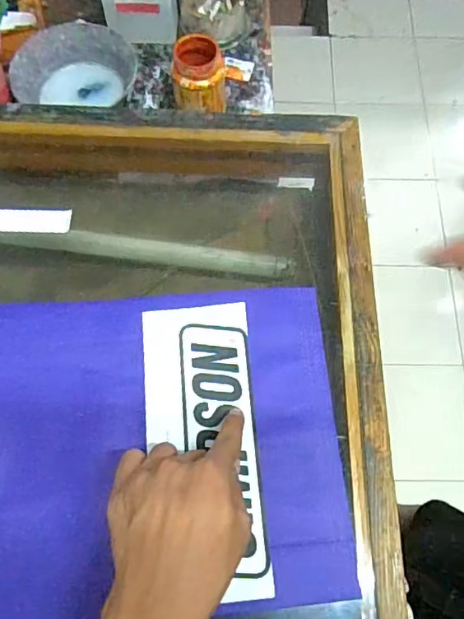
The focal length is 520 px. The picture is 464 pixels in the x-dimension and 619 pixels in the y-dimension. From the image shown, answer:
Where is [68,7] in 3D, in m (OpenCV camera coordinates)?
(-0.256, -0.473, 0.832)

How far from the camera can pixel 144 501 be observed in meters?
0.31

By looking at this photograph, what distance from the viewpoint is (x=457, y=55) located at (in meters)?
1.79

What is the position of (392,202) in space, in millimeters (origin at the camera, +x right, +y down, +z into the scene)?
(387, -256, 1239)

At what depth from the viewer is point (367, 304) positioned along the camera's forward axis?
0.45 m

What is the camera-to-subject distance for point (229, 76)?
73.5 cm

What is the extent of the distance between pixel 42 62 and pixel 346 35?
1.40 meters

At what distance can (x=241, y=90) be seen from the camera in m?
0.73

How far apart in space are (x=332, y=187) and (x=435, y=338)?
999 millimetres

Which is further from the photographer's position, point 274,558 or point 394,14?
point 394,14

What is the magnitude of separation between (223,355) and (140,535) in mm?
167

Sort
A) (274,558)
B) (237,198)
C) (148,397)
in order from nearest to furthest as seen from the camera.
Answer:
(274,558) → (148,397) → (237,198)

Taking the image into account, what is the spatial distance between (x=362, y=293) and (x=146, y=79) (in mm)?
474

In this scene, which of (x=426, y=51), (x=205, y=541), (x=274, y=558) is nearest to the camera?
(x=205, y=541)

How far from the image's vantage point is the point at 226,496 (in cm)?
31.3

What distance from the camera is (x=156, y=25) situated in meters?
0.72

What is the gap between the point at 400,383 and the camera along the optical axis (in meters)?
1.39

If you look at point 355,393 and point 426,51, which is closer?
point 355,393

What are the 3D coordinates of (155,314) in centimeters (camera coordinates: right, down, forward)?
(-6.5, 0.4, 43.6)

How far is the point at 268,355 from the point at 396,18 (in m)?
1.88

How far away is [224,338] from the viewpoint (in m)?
0.43

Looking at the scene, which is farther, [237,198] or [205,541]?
[237,198]

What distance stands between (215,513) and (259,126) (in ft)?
1.25
